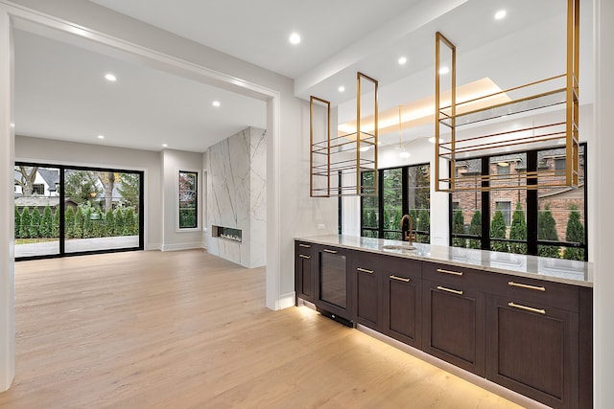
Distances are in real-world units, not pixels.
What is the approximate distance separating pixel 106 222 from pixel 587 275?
365 inches

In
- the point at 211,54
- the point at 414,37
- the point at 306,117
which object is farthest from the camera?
the point at 306,117

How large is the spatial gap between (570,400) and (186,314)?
3413 millimetres

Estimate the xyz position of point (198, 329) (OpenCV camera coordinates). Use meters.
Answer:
(-1.13, 1.30, 3.01)

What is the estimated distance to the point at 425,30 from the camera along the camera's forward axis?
2371 millimetres

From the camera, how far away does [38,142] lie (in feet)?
22.1

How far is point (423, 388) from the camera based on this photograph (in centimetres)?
206

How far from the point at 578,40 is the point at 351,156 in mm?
6276

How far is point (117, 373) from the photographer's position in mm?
2246

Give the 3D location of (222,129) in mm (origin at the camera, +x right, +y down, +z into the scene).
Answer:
(-1823, -1606, 6219)

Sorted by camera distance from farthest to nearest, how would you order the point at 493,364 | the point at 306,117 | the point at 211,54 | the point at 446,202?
the point at 446,202
the point at 306,117
the point at 211,54
the point at 493,364

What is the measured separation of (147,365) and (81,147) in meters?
7.11

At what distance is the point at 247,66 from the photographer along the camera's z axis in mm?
3311

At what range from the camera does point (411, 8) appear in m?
2.39

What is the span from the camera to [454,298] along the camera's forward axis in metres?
2.12

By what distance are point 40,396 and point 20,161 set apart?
6.96 metres

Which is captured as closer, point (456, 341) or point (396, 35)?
point (456, 341)

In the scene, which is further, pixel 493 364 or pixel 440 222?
pixel 440 222

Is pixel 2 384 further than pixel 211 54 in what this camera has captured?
No

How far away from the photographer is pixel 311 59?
10.7 ft

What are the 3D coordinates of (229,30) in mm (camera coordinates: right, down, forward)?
(-727, -1644, 2729)

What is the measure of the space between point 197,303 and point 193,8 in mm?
3297

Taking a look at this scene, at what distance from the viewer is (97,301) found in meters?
3.89
